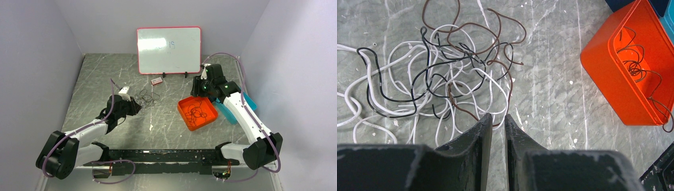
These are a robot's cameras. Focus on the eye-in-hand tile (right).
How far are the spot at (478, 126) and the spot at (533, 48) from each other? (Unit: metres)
approximately 0.187 m

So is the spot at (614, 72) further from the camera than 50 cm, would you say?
no

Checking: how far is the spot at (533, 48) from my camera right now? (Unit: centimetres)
approximately 26.2 cm

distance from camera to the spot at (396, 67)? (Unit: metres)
approximately 0.177 m

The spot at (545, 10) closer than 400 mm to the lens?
yes

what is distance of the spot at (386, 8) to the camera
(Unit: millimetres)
approximately 181 mm

